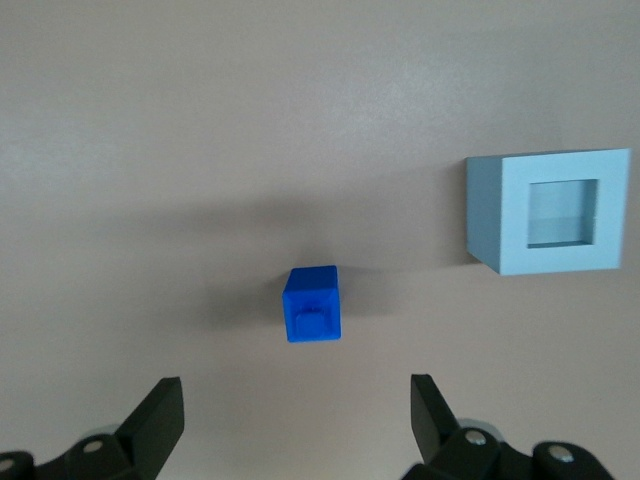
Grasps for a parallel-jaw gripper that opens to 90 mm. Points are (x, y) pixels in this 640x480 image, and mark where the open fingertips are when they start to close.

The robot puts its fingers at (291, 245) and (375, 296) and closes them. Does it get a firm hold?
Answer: No

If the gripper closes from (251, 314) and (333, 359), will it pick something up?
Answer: No

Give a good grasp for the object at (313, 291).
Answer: [[275, 309], [352, 302]]

